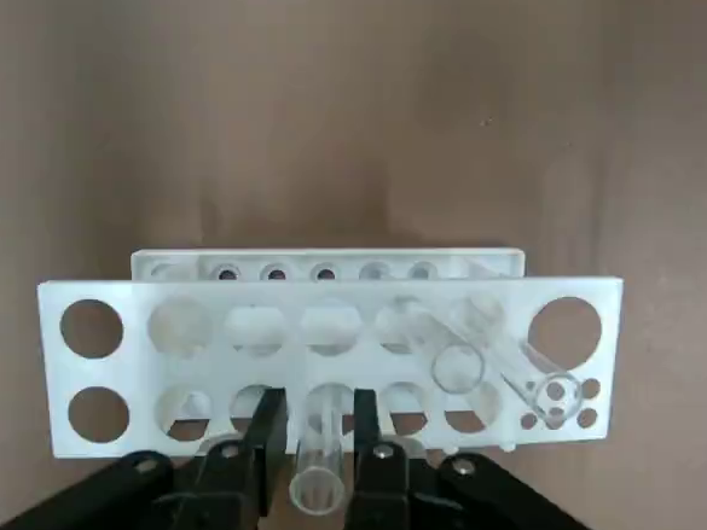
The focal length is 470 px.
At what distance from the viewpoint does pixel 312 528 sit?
0.290m

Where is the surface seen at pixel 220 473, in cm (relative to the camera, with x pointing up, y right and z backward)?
(-4.5, -2.8, -10.0)

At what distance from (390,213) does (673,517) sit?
27.7 centimetres

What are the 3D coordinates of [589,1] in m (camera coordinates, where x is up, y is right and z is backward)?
(0.142, 0.127, -0.252)

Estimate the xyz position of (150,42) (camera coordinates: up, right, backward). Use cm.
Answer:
(11.5, -10.5, -23.8)

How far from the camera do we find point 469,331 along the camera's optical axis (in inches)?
7.07

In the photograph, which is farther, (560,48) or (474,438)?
(560,48)

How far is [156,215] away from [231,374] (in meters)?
0.122

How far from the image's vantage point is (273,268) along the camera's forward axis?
25.6 cm

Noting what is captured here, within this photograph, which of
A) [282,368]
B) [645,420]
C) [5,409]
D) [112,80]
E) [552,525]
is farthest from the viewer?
[645,420]

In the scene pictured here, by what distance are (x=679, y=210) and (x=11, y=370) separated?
1.301ft

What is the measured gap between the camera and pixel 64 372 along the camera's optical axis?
6.66 inches

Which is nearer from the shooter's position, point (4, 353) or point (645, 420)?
point (4, 353)

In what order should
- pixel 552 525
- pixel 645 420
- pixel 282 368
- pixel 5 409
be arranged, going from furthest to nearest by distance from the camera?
pixel 645 420 > pixel 5 409 > pixel 282 368 > pixel 552 525

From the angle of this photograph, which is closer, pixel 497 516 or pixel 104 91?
pixel 497 516

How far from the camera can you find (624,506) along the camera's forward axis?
307 millimetres

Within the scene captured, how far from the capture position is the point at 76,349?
0.260 metres

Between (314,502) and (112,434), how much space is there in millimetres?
186

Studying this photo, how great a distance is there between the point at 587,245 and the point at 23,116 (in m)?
0.318

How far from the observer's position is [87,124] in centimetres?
24.2

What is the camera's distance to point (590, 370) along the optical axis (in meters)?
0.190

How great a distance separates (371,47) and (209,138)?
0.099 metres

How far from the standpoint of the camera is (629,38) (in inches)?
10.10
